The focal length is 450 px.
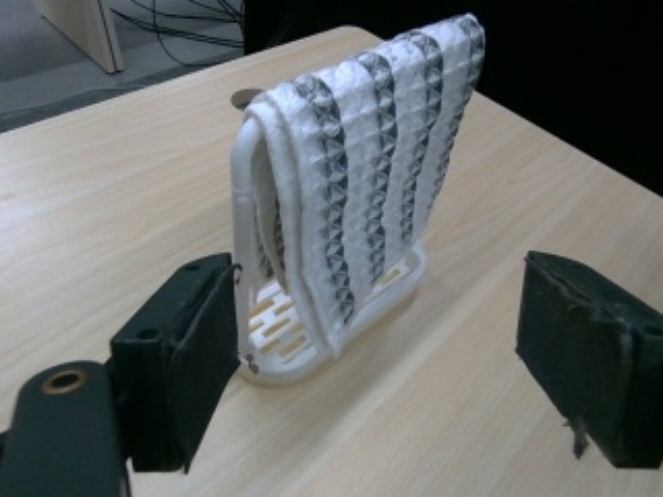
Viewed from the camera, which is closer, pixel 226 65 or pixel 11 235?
pixel 11 235

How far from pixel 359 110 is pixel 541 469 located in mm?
248

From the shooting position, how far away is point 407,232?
0.896 ft

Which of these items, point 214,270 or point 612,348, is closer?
point 612,348

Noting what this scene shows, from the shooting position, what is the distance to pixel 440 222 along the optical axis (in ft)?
1.336

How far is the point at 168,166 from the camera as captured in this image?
41.1cm

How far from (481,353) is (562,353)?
259 millimetres

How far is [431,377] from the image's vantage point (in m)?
0.307

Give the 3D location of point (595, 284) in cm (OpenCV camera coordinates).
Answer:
(4.8, 0.7, 8.0)

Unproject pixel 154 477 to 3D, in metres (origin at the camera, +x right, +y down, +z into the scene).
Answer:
(-0.097, 0.126, 0.248)

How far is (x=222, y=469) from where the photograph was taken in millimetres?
255

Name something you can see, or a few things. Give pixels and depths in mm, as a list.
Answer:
- rack [299,351]: 292 mm
- cloth [371,177]: 201 mm

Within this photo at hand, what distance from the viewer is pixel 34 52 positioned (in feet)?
5.114

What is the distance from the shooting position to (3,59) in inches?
59.50

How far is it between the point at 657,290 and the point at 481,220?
16.2 centimetres

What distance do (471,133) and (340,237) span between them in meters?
0.354

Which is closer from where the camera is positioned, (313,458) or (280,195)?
(280,195)

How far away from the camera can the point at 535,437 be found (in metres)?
0.288
